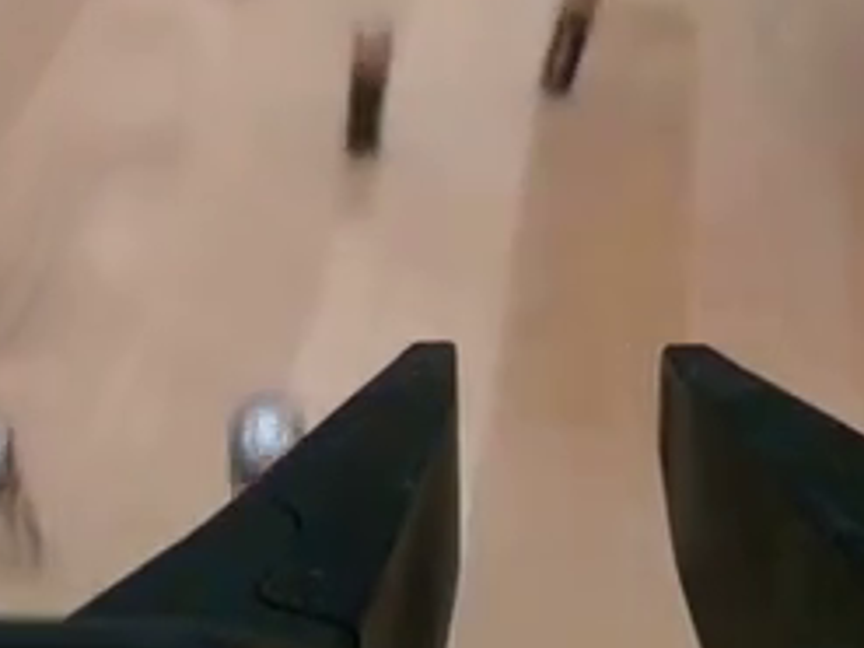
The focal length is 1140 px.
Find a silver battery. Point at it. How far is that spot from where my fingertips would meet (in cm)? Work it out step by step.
Where the fingertips would meet: pixel (569, 399), depth ~ 11.0 cm
Silver battery: pixel (264, 422), depth ~ 20.5 cm
Forward = object depth - fingertip depth = 20.5 - 11.0 = 9.5 cm
Right of the fingertips ~ -4.6 cm
Down from the fingertips ~ 2.1 cm
Straight-line distance = sqrt(forward**2 + right**2 + down**2) = sqrt(9.5**2 + (-4.6)**2 + 2.1**2) = 10.8 cm
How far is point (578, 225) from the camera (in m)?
0.31
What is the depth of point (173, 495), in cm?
24.3
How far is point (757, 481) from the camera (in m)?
0.08
